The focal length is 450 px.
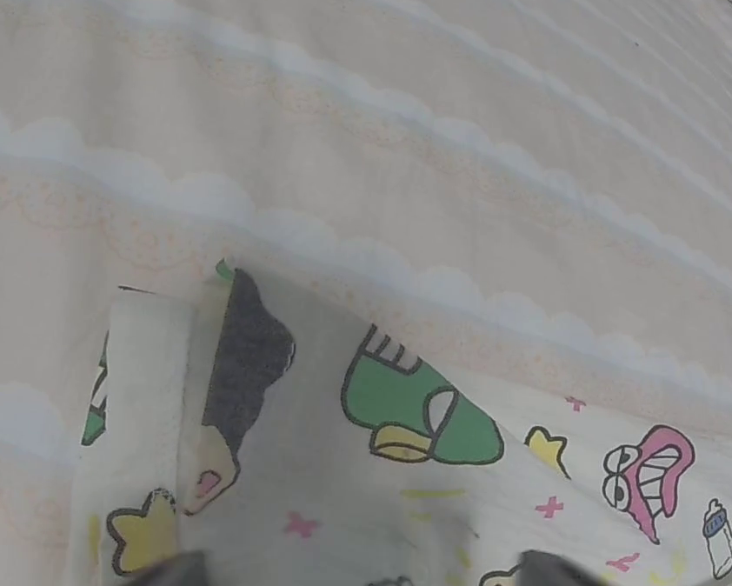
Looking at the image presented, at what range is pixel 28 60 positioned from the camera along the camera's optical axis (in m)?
0.126

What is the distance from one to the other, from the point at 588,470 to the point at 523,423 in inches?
1.34

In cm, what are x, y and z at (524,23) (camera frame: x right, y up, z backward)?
(10.1, 17.3, -26.0)

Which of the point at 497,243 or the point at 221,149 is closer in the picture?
the point at 221,149

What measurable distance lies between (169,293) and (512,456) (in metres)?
0.111

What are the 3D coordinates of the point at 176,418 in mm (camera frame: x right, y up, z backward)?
(-46, -30, -101)

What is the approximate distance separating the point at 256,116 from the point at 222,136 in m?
0.016

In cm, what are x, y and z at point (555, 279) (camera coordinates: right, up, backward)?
(7.6, 0.6, -17.5)

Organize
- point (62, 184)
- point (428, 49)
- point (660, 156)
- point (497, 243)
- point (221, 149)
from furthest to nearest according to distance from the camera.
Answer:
point (660, 156) → point (428, 49) → point (497, 243) → point (221, 149) → point (62, 184)

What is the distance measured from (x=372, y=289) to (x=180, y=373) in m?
0.062

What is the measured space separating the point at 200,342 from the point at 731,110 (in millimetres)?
575

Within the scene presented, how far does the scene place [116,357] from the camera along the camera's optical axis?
3.94 inches

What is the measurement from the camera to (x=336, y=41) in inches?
7.18

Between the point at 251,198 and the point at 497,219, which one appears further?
the point at 497,219

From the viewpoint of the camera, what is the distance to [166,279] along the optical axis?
0.117 metres

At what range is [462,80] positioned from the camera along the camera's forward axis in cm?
20.5

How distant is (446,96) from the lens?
7.66 inches

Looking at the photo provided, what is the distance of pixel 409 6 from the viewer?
0.709ft

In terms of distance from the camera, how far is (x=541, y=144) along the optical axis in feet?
0.684

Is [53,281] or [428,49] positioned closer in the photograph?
[53,281]

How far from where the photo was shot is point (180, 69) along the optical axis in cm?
14.6

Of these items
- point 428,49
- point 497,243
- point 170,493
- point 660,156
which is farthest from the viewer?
point 660,156

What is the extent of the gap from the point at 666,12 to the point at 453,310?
0.576m
